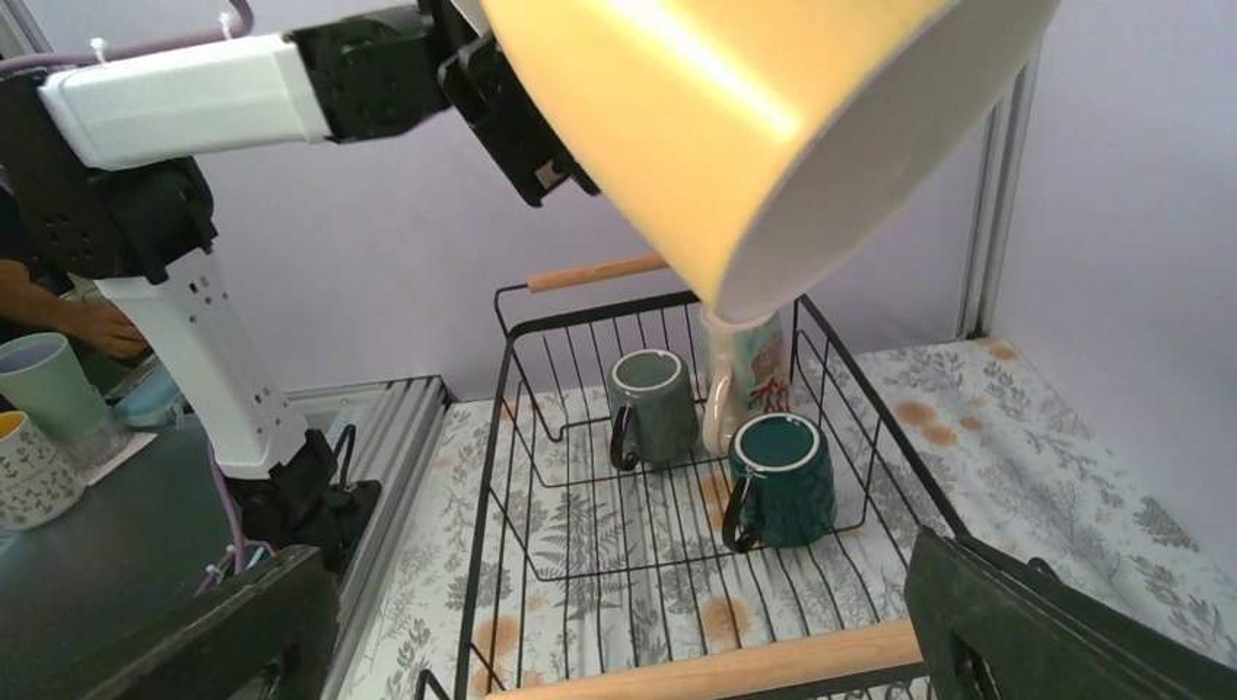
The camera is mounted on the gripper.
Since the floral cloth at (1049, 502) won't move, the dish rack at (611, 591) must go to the right in the image to meet it.
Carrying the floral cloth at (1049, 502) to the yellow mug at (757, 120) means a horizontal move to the left in the frame.
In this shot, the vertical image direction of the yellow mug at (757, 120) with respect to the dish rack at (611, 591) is up.
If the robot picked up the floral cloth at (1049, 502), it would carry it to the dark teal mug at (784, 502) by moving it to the left in the frame.
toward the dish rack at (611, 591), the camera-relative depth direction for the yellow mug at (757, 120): farther
